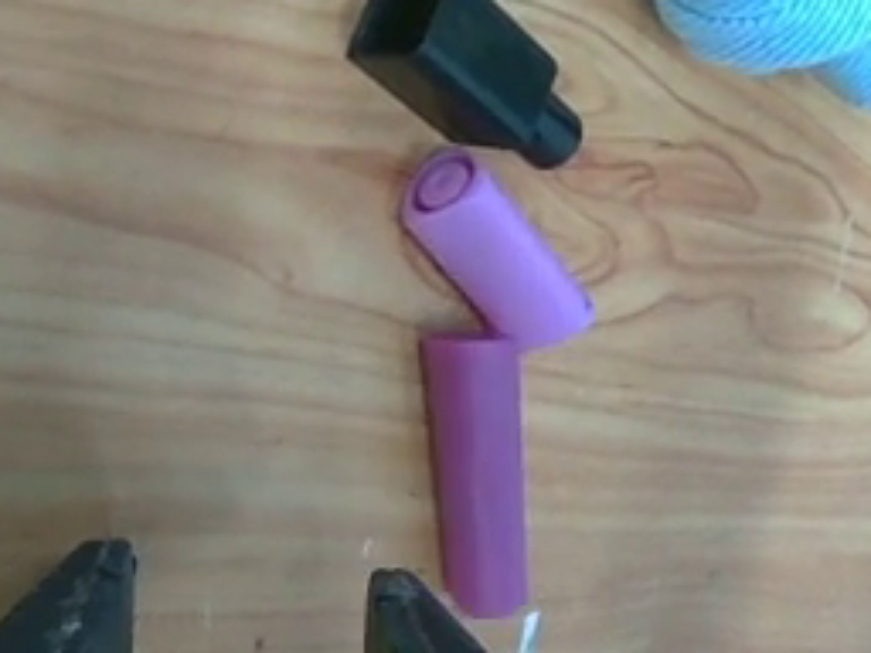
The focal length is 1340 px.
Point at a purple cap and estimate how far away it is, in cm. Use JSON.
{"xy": [474, 229], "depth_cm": 16.5}
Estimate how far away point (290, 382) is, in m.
0.164
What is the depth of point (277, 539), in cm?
16.8
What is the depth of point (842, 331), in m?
0.249
